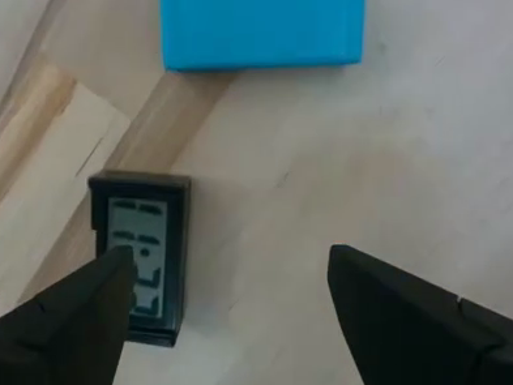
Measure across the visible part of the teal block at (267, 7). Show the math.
Physical span ~ 5.9 cm
Endpoints: (160, 11), (365, 5)
Span in pixels = sqrt((365 - 160)**2 + (11 - 5)**2) = 205 px
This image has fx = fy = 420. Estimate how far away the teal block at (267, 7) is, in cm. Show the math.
Distance from the camera = focal length * physical span / span in pixels = 420 * 5.9 / 205 = 12.1 cm
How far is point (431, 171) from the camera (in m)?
0.141
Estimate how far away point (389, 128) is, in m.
0.139
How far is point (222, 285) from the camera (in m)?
0.160
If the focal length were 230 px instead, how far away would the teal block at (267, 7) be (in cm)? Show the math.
Distance from the camera = focal length * physical span / span in pixels = 230 * 5.9 / 205 = 6.6 cm
